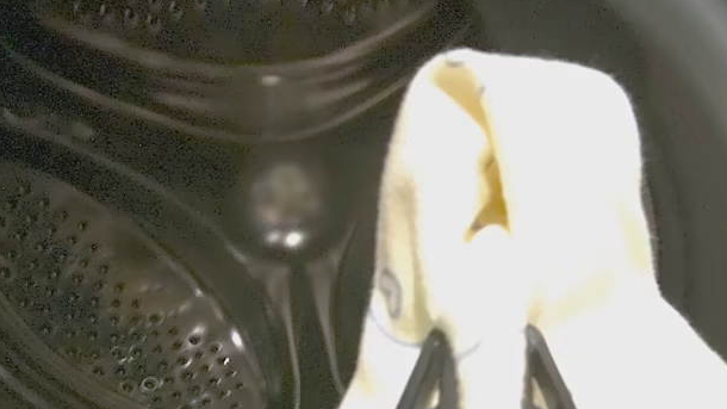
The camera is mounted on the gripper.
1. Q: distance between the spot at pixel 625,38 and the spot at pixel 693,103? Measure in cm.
2.3
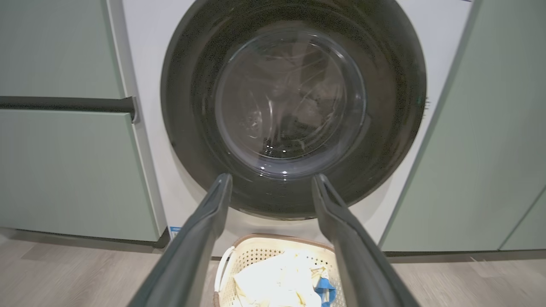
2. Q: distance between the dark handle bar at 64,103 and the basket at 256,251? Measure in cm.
56.3
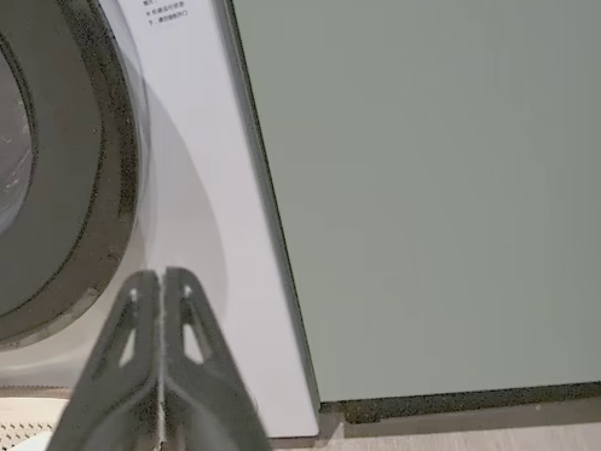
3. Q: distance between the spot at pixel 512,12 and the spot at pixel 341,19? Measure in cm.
10.6
